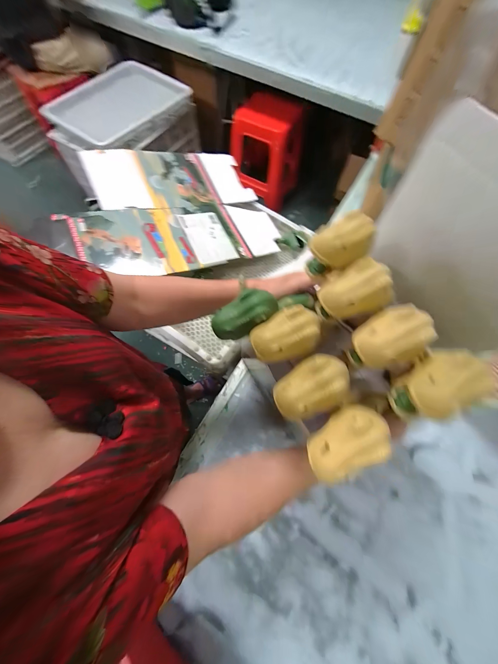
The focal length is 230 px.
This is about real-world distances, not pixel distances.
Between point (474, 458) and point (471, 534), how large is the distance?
0.462ft

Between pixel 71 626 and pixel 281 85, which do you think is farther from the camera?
pixel 281 85

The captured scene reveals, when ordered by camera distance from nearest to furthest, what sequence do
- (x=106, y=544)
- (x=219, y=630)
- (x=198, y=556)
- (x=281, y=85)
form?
(x=106, y=544) → (x=198, y=556) → (x=219, y=630) → (x=281, y=85)

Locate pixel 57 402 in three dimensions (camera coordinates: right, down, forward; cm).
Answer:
(-15.0, 5.6, 18.3)

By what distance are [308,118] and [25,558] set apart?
1567mm

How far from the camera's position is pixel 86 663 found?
0.432ft

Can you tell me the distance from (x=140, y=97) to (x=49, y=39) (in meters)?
0.417

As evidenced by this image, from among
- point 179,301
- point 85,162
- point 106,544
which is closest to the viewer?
point 106,544

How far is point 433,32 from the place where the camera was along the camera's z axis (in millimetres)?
369

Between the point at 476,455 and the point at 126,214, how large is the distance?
0.988m

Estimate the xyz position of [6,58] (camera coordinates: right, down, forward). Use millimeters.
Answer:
(-1295, -1465, 1249)

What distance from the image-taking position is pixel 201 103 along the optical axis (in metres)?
1.443

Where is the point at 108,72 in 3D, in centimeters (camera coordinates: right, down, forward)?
(-79.3, -146.2, 131.5)

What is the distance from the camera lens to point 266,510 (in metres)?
0.245

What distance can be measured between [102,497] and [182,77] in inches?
74.76

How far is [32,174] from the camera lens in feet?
5.631

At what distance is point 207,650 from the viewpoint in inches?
14.92

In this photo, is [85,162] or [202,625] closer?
[202,625]

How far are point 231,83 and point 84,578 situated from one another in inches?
70.32

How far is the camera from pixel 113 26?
1.188m

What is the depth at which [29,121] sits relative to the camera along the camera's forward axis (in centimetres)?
148.6

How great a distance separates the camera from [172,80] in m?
1.265

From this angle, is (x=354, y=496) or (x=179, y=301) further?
(x=354, y=496)
